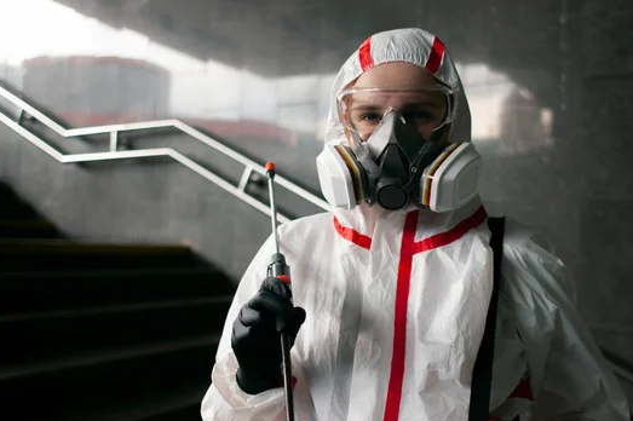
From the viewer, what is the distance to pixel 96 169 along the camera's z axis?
3.65 m

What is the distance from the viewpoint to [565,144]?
7.13 feet

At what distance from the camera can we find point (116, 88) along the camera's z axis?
3.59m

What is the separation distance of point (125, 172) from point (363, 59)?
278 centimetres

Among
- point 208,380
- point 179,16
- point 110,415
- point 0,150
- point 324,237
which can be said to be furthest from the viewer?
point 0,150

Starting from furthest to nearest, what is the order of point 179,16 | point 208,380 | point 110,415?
point 179,16, point 208,380, point 110,415

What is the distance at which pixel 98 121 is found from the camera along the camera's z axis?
3661mm

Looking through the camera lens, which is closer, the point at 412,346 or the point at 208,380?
the point at 412,346

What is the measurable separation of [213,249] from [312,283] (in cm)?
225

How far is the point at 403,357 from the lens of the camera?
2.84 feet

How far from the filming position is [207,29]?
10.5ft

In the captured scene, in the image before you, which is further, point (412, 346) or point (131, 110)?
point (131, 110)

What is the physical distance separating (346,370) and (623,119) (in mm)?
1686

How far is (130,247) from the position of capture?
3.02 meters

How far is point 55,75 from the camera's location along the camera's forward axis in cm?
390

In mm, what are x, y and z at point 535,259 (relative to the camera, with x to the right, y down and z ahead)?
(358, 80, 938)

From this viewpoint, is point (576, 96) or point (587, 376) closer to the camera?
point (587, 376)

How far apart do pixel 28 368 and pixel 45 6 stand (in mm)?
2865

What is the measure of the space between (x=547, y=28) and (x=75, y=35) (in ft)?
9.65

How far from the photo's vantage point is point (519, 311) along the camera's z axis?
0.89 m

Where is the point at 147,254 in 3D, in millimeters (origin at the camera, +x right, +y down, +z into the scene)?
(-884, 231, 3038)

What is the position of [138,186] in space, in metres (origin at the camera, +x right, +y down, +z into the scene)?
(-1.05, -0.14, 3.46)

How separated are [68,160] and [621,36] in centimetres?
313
